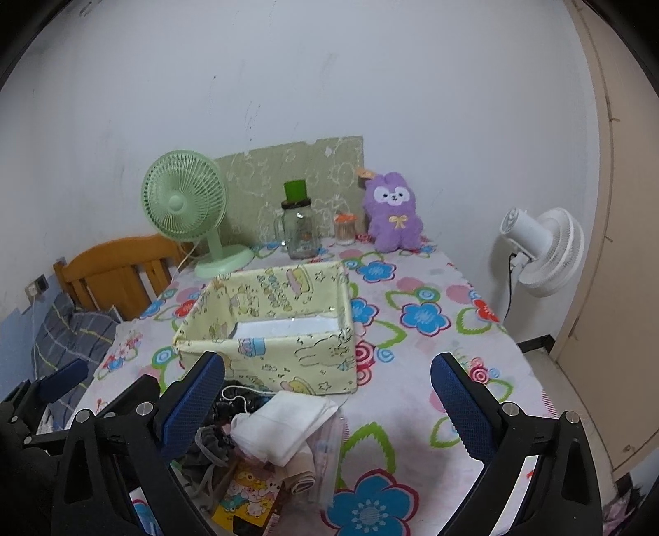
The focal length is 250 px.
What's the length of the vector from the folded white cloth @ (284, 424) to the grey drawstring pouch @ (209, 445)? Use a full sentence. Measured in 3D, the distance from the folded white cloth @ (284, 424) to the grey drawstring pouch @ (209, 445) is 0.071 meters.
Distance of the purple plush @ (393, 214) from the lens? Use a full sentence. The distance from the camera to the purple plush @ (393, 214) is 0.573 meters.
What distance separates the folded white cloth @ (284, 424) from the camera? Use a full sentence. Measured from the camera, the folded white cloth @ (284, 424) is 0.196 meters away.
closest to cam between the white fan @ (543, 252) and the grey drawstring pouch @ (209, 445)? Use a full sentence. Out of the white fan @ (543, 252) and the grey drawstring pouch @ (209, 445), closest to the camera is the grey drawstring pouch.
Quick one: the spot at (420, 259) or the spot at (380, 309), which is farther out from the camera? Use a full sentence. Of the spot at (380, 309) and the spot at (420, 259), the one farther from the camera is the spot at (420, 259).
Along the viewing direction, how far away is the spot at (438, 223)? Use a full sentence. The distance from the camera to the spot at (438, 223) is 0.711 meters.
So how far away from us is the spot at (484, 136) in this picture? Use a full sentence. Measured from the camera, the spot at (484, 136) is 0.565 meters away.
How far is the spot at (401, 76) from me, looking through this camera? Tell me briefly. The depth of the spot at (401, 76) is 0.498 meters.
